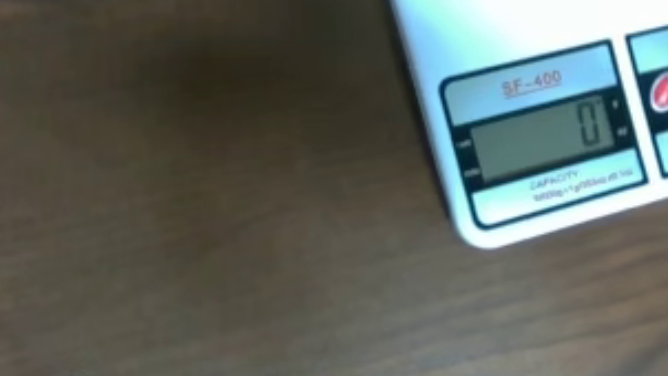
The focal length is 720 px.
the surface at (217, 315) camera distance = 0.262 m
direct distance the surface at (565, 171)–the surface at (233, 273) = 0.123 m
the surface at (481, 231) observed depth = 0.249 m
